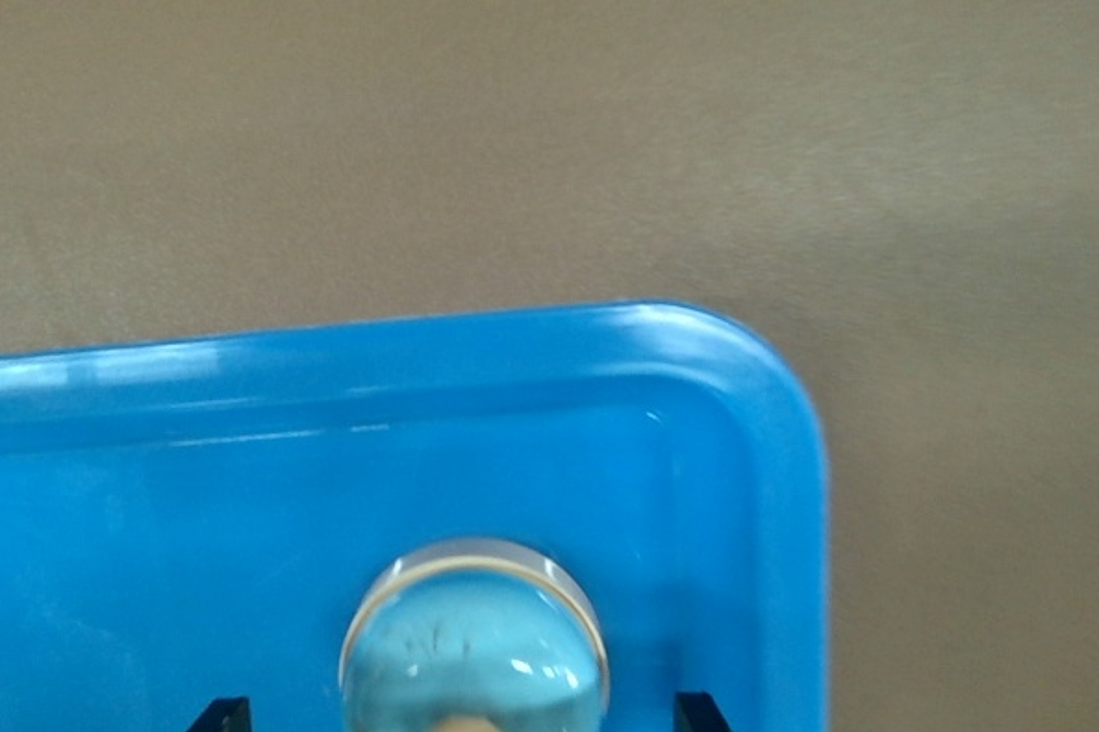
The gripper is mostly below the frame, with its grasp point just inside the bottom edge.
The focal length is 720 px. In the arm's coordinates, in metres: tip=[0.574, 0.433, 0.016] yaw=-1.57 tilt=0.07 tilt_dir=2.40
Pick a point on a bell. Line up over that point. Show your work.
Bell: at (475, 682)
Going straight down, the gripper lands at: (462, 708)
Gap right in the picture ≈ 0.005 m
Gap up in the picture ≈ 0.015 m
Picture right, in the arm's axes = (cos(yaw), sin(yaw)) = (cos(-1.57), sin(-1.57)) = (0.001, -1.000)
Picture up, in the arm's axes = (-sin(yaw), cos(yaw)) = (1.000, 0.001)
Move = gap right × picture right + gap up × picture up = 0.005 × (0.001, -1.000) + 0.015 × (1.000, 0.001) = (0.015, -0.005) m
Goal = tip + move = (0.574, 0.433) + (0.015, -0.005) = (0.589, 0.428) m
Distance to move = √(0.015² + (-0.005)²) = 0.016 m
Lined up to begin with (within 0.02 m)? 0.016 < 0.02, so yes
